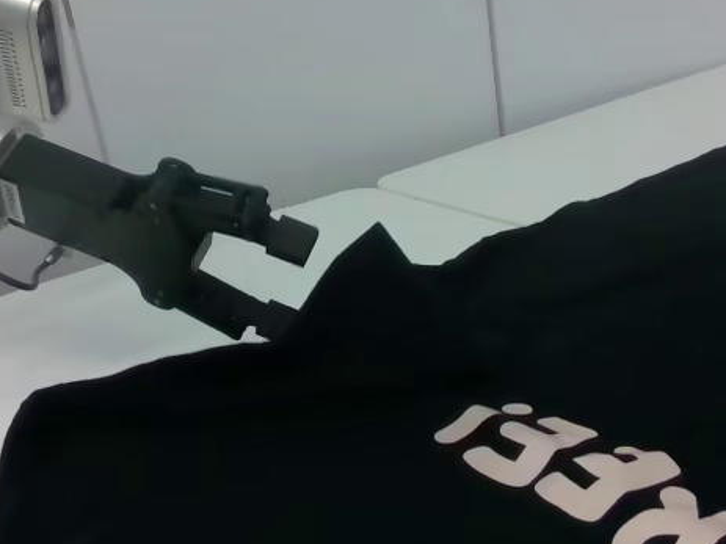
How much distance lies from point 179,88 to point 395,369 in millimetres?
454

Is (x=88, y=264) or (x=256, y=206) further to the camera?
(x=88, y=264)

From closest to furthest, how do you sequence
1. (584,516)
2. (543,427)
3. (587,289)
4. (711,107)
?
1. (584,516)
2. (543,427)
3. (587,289)
4. (711,107)

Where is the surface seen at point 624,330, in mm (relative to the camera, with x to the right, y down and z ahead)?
(134, 30, 499)

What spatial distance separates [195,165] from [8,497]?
1.569 ft

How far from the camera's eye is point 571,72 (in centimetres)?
97.9

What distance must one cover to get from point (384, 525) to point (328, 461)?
0.055 m

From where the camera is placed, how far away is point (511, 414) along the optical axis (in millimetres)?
437

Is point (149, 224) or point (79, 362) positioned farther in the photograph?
point (79, 362)

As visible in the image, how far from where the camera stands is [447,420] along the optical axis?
1.437ft

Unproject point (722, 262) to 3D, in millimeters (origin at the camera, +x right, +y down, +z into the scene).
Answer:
(206, -6, 561)

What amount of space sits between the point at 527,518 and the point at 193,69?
0.583m

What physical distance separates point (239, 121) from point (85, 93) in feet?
0.452

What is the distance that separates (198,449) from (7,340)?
0.243m

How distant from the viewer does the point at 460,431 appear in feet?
1.405

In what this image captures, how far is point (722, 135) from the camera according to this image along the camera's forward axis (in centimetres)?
80.5

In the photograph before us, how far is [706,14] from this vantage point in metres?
1.022

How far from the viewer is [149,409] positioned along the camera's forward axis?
476 millimetres

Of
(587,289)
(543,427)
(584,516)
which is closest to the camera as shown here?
(584,516)

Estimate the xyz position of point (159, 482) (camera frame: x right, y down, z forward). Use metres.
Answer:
(-0.091, 0.093, 0.423)

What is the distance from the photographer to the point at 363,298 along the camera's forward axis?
0.467 m

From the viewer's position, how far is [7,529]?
1.324 feet
